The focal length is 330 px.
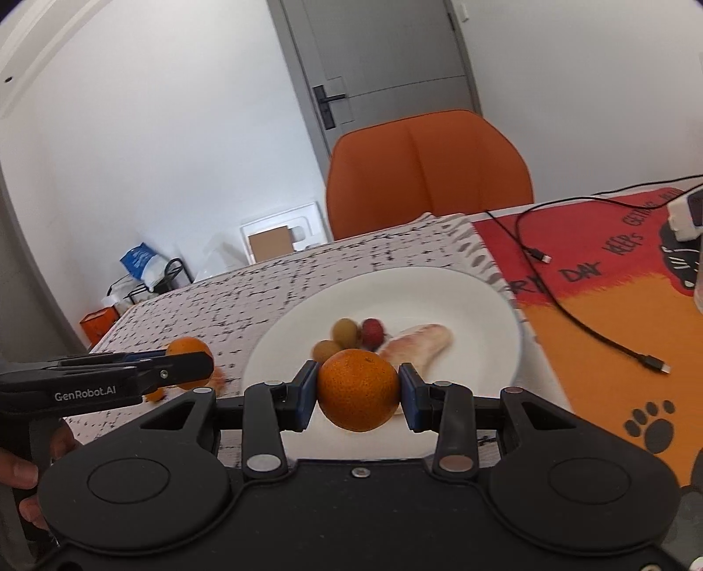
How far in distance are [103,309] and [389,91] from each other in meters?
2.445

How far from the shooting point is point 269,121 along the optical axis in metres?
1.471

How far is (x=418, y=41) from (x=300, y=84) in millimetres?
627

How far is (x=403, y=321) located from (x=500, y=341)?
0.327ft

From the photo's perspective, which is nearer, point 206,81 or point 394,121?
point 394,121

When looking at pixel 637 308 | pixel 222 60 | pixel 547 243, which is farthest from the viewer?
pixel 222 60

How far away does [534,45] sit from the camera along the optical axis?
716 mm

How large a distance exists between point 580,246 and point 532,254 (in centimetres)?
7.2

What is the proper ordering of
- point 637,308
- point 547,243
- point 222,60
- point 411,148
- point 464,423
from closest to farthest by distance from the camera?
point 464,423
point 637,308
point 547,243
point 411,148
point 222,60

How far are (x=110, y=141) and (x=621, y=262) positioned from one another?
234.2 cm

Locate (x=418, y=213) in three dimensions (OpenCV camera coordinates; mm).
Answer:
(133, -178, 740)

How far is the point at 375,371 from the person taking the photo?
0.383ft

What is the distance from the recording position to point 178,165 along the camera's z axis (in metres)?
1.562

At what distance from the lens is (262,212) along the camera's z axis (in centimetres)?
171.3

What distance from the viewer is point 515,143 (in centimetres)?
118.3

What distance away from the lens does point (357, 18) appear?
1.193 m

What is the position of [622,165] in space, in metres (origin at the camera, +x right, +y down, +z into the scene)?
(0.647, -0.308, 0.577)

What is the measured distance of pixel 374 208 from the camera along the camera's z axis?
27.66 inches

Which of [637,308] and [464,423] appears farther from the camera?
[637,308]

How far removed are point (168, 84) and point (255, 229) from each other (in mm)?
1026

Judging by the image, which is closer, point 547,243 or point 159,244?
point 547,243

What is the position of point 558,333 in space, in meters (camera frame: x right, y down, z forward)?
(0.162, 0.036, 0.234)

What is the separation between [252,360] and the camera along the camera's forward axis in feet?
0.817
